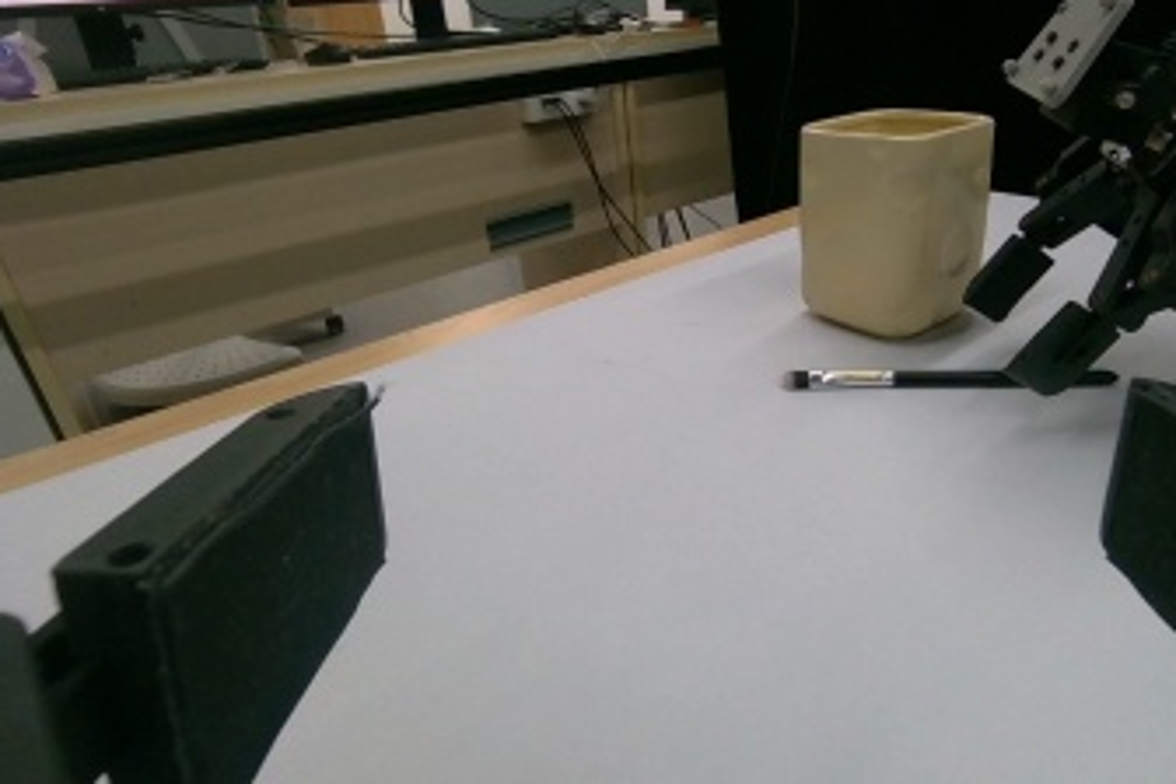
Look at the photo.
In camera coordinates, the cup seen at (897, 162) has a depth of 14.5 inches.
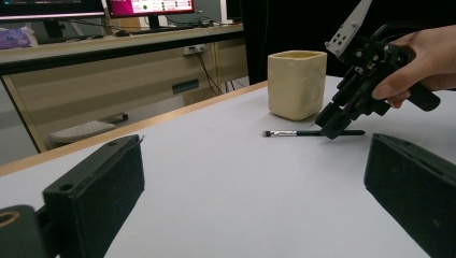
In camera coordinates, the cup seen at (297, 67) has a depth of 14.4 inches.
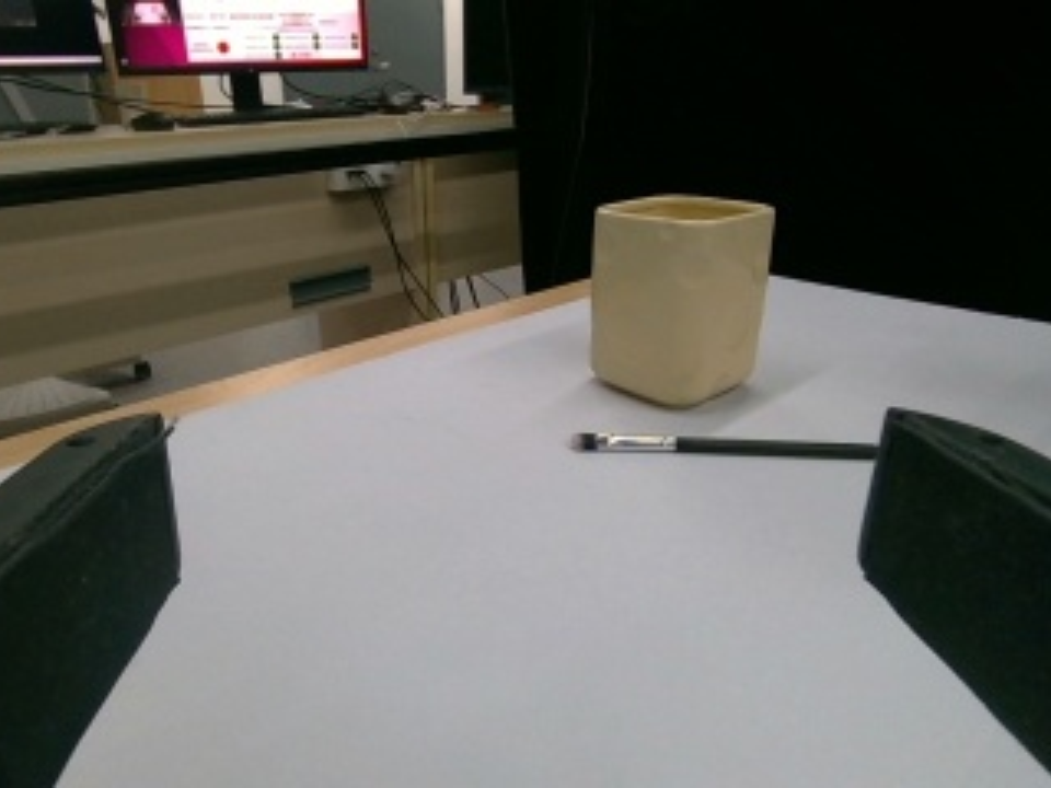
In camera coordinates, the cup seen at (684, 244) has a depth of 14.7 inches.
